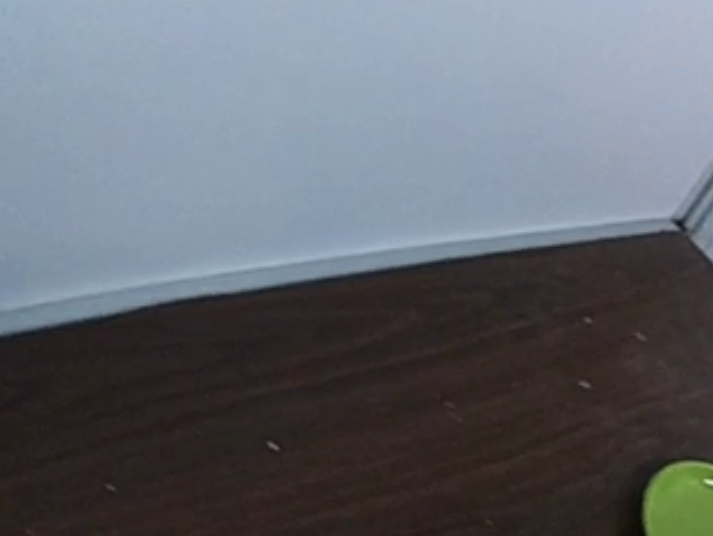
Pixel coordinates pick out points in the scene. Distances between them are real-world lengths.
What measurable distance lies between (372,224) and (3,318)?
12.24 inches

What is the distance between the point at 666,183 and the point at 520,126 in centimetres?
29.4

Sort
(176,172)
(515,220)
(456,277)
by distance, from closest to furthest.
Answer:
1. (176,172)
2. (456,277)
3. (515,220)

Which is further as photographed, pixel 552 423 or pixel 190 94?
pixel 552 423

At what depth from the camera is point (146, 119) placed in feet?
1.563

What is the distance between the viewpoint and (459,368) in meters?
0.592

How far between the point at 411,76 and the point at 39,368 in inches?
12.97

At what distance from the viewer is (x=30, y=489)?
1.372 feet

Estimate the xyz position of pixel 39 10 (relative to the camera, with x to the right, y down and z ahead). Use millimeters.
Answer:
(-178, -142, 389)

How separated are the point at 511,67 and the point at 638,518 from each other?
1.211ft

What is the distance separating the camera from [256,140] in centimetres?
53.1

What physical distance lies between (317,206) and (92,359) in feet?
0.696

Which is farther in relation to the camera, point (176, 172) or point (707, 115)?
point (707, 115)

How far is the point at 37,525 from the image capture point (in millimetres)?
403

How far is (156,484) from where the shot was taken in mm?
446

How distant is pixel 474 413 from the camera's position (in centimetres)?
56.1

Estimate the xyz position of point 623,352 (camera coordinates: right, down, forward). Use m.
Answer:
(0.243, 0.076, 0.670)

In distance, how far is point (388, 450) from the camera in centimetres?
51.5

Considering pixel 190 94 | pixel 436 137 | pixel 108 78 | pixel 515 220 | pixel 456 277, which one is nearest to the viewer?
pixel 108 78

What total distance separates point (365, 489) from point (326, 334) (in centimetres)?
13.5

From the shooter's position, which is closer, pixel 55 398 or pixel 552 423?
pixel 55 398

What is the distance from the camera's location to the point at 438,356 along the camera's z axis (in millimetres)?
597

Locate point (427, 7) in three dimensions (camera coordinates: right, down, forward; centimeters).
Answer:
(4.4, -18.1, 51.7)
